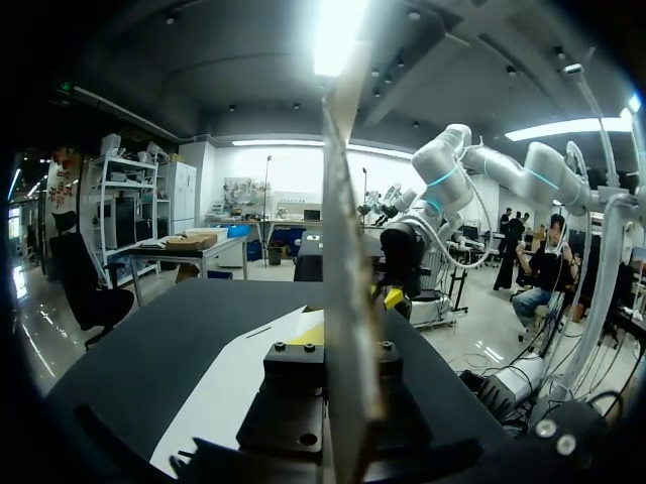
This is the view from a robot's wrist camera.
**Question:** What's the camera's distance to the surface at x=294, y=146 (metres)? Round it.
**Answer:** 4.62 m.

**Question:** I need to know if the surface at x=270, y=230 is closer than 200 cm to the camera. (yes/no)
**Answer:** No.

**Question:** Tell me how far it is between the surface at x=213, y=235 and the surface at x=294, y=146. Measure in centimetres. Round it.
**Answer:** 398 cm.

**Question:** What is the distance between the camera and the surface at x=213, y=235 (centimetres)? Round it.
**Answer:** 142 cm.

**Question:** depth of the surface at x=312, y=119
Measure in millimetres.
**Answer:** 4128 mm.

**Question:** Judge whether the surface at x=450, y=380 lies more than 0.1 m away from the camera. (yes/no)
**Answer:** Yes.

